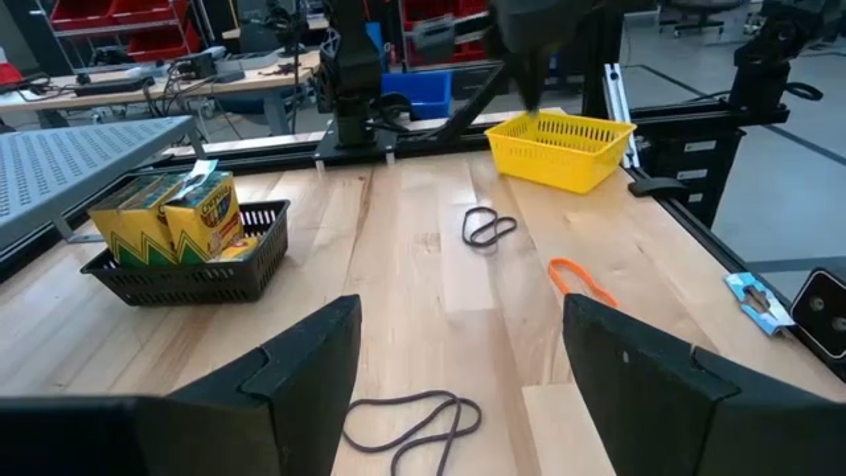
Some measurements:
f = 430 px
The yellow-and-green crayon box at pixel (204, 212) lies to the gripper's left.
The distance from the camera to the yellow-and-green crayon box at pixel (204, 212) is 35.7 centimetres.
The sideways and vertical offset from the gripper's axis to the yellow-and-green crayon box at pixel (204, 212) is 19.7 centimetres to the left and 4.3 centimetres down.
